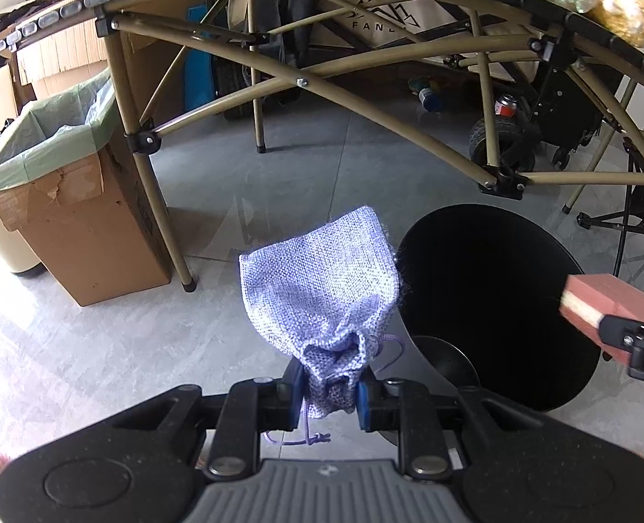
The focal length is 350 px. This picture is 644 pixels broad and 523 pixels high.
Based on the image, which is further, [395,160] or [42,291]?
[395,160]

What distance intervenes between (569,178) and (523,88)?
0.511 m

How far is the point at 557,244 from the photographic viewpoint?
0.995ft

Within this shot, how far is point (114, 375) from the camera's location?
47.5cm

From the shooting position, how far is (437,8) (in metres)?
0.552

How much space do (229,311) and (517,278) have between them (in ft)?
1.437

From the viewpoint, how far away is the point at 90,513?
1.42 inches

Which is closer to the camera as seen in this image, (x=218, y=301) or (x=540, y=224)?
(x=218, y=301)

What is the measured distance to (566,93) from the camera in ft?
1.865

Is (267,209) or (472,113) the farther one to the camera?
(472,113)

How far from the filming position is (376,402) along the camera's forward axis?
93 mm

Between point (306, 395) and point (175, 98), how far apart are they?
1.042m

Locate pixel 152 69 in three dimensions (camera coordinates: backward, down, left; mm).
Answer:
(-729, -512, 447)

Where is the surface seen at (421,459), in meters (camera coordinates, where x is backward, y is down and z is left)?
(-0.058, 0.039, -0.020)

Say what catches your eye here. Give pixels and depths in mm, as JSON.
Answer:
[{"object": "pink sponge", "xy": [618, 302], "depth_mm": 160}, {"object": "green liner", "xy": [48, 155], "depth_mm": 310}, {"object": "round black bin", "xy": [493, 304], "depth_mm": 418}, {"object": "lilac woven drawstring pouch", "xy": [320, 286], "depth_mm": 158}]

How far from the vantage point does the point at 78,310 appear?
21.49 inches

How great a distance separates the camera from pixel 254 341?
0.528m

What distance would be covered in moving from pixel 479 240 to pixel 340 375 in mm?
305
